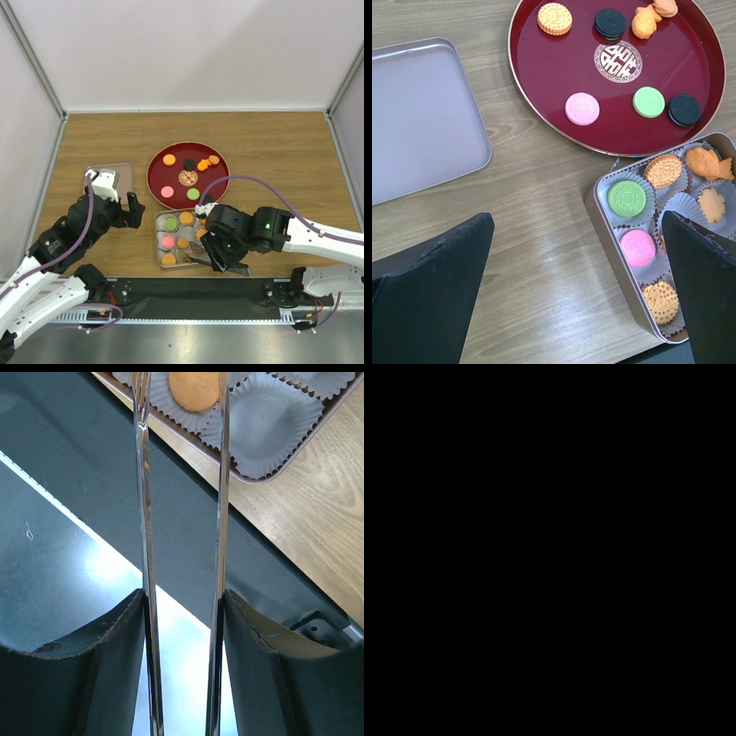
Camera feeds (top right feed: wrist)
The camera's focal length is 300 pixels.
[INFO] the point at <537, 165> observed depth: 36.6 centimeters
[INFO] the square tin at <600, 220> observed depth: 31.3 centimeters
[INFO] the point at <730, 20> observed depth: 45.0 centimeters
